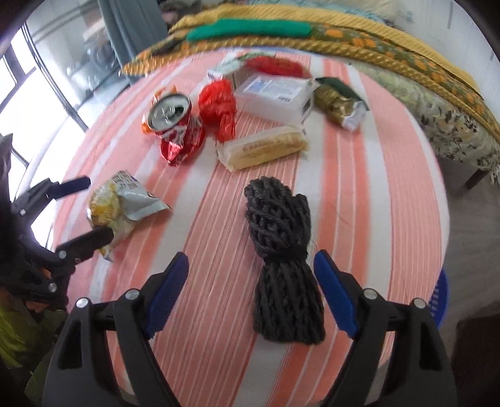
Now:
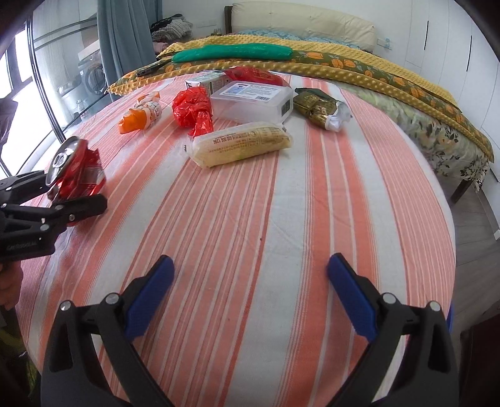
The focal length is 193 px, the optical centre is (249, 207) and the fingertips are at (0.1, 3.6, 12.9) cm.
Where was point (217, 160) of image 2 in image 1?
[246, 164]
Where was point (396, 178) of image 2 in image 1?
[400, 180]
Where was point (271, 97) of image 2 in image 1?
[292, 97]
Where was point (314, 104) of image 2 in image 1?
[333, 101]
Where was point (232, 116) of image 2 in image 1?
[255, 110]
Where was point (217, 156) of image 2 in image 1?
[246, 161]
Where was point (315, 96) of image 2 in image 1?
[335, 91]
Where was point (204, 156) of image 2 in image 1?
[234, 163]
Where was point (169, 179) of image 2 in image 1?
[205, 180]
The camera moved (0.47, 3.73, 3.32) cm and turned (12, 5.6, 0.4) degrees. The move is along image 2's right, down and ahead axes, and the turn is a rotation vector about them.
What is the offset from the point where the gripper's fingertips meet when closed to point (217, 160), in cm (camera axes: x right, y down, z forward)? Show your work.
Same point in image 1: (246, 164)
Lens distortion: small
With the camera's turn undone = (246, 164) rotated by (-12, -5.6, -0.4) degrees = (227, 205)
Shift in y = 205 − 160 = 45 px
Pixels from centre = 205 − 207 = -2 px
Depth = (focal length × move down − pixels from centre × move ahead) / shift = (193 × 3.73 − (-2) × 3.32) / 45 = (719.89 − (-6.64)) / 45 = 726.53 / 45 = 16.1 cm
Right of the camera = (x − centre x) × depth / focal length = (217 − 249) × 16.1 / 193 = -2.7 cm
Down from the camera = (y − centre y) × depth / focal length = (160 − 207) × 16.1 / 193 = -3.9 cm
Offset = (right, down, depth) − fingertips = (-2.7, -3.9, 16.1) − (0.1, 3.6, 12.9) = (-2.8, -7.5, 3.2) cm
If I closed now, would that point be between the fingertips? no
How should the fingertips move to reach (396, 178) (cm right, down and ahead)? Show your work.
Same point in image 1: (400, 180)
Lens distortion: large, but it mostly cancels out here
With the camera's turn undone = (400, 180) rotated by (-12, -5.6, -0.4) degrees = (371, 220)
Shift in y = 220 − 178 = 42 px
Pixels from centre = 220 − 207 = 13 px
Depth = (focal length × move down − pixels from centre × move ahead) / shift = (193 × 3.73 − 13 × 3.32) / 42 = (719.89 − 43.16) / 42 = 676.73 / 42 = 16.1 cm
Right of the camera ≈ 15.7 cm
Down from the camera ≈ -3.1 cm
Offset = (right, down, depth) − fingertips = (15.7, -3.1, 16.1) − (0.1, 3.6, 12.9) = (15.6, -6.7, 3.2) cm
If I closed now, would that point be between the fingertips? no
